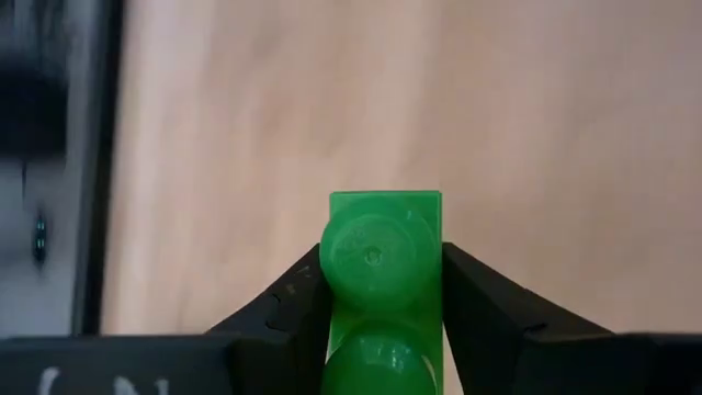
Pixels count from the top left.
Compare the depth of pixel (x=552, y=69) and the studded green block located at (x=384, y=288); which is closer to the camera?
the studded green block located at (x=384, y=288)
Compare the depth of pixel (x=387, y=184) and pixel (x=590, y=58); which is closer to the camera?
pixel (x=590, y=58)
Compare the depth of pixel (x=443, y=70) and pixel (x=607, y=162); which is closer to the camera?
pixel (x=607, y=162)
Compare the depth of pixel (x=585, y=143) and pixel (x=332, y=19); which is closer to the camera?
pixel (x=585, y=143)
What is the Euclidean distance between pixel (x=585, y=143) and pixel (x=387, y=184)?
4.1 inches
